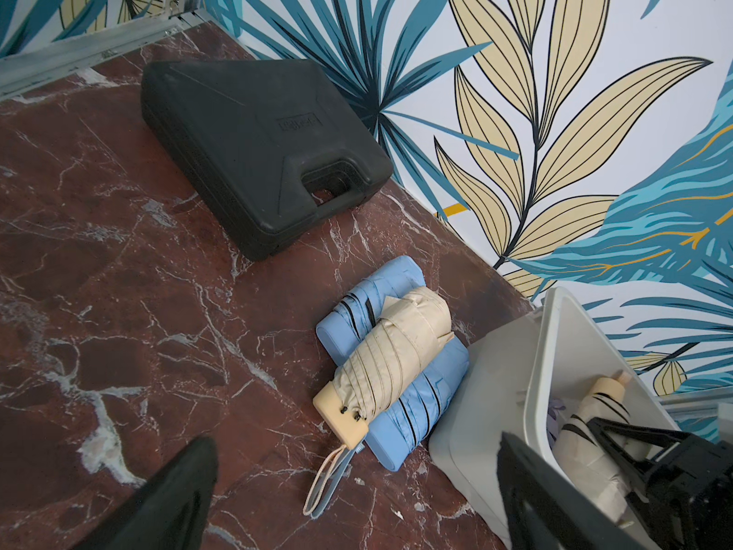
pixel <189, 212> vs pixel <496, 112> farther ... Pixel <496, 112>
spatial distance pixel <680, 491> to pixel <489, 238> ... 41 centimeters
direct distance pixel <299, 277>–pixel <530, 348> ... 25 centimeters
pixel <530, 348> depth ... 32 centimeters
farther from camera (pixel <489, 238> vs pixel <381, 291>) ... Pixel <489, 238>
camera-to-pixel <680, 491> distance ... 25 centimeters
